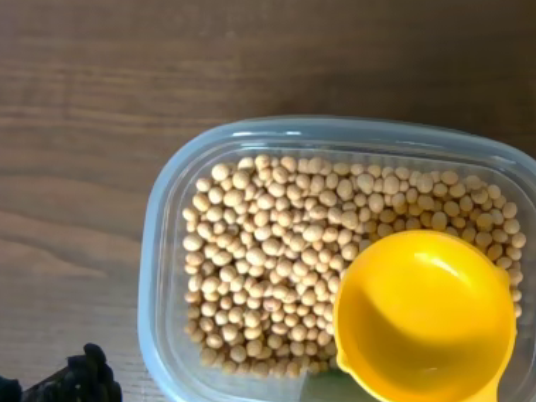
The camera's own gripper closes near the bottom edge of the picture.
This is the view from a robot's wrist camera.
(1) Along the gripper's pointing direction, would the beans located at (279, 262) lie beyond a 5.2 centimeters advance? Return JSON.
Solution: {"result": true}
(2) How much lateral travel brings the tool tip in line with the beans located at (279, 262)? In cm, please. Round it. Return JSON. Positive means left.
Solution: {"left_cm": 2}
